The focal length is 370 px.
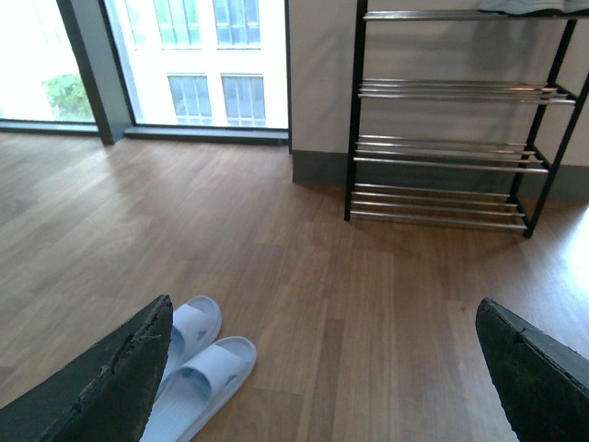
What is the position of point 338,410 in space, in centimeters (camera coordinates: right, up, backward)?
(7.3, -31.1, -61.4)

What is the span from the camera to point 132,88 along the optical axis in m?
1.800

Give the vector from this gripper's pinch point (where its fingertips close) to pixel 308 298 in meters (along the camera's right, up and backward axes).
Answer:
(0.024, -0.143, -0.727)

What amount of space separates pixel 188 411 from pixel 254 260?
1.371 ft

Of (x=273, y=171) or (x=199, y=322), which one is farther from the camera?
(x=273, y=171)

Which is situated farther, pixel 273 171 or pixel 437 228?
pixel 273 171

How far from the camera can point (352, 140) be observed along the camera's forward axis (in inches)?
39.73

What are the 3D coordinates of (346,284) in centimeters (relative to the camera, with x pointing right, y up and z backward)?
(12.2, -13.9, -86.7)

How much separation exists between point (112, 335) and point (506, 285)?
948 mm

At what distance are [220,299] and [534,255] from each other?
811 millimetres

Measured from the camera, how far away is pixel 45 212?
1.159m

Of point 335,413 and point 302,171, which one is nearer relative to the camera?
point 335,413

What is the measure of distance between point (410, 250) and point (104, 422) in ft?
3.172

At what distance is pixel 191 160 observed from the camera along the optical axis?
4.906ft

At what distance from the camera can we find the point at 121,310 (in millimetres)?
809

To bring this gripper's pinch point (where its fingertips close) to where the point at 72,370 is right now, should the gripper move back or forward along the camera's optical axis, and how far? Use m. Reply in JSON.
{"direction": "back", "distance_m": 0.032}

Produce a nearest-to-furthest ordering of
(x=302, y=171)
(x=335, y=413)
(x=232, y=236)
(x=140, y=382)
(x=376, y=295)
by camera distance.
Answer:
(x=140, y=382) → (x=335, y=413) → (x=376, y=295) → (x=232, y=236) → (x=302, y=171)

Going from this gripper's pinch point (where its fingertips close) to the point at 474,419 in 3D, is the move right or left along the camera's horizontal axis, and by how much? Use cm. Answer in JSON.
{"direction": "right", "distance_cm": 28.7}

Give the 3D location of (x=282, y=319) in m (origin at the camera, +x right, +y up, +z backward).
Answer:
(-0.027, -0.199, -0.778)

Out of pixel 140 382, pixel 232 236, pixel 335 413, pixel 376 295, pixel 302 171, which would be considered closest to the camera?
pixel 140 382

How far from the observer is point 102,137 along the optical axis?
5.769 feet

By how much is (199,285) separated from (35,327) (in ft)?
1.140

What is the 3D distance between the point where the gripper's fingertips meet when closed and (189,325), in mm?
672

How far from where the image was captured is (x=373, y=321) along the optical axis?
770 millimetres

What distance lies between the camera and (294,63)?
1088 mm

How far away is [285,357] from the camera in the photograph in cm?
70.1

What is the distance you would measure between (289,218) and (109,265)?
50.8 cm
